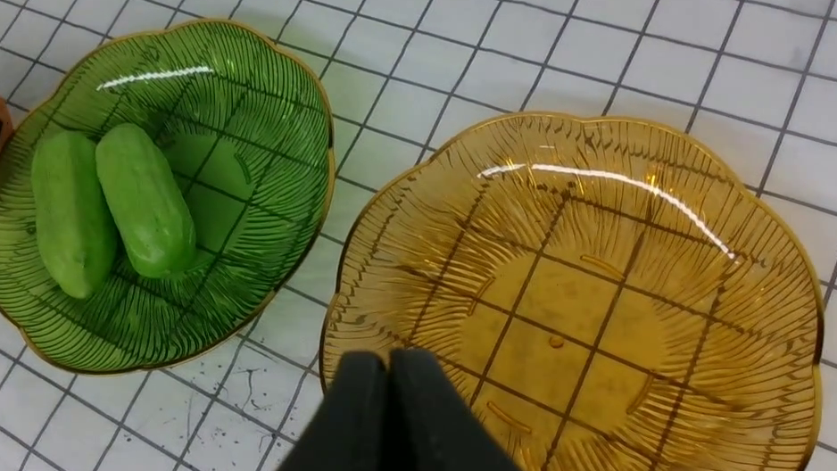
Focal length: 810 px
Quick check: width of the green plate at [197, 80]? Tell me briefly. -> Something like 0.245 m.
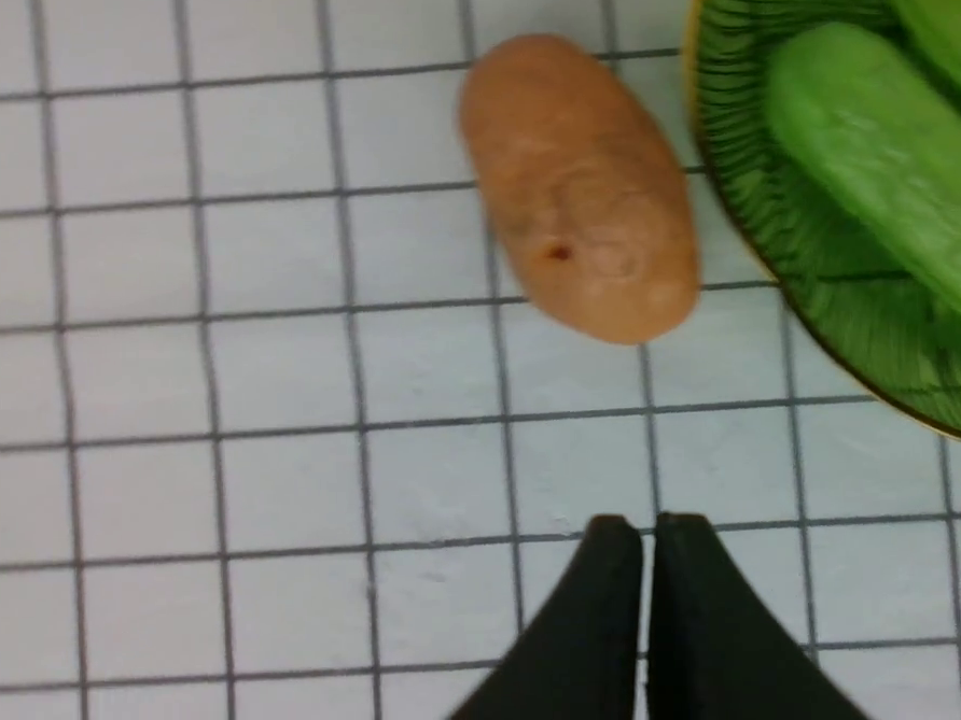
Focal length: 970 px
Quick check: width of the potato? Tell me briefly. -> Something like 0.055 m.
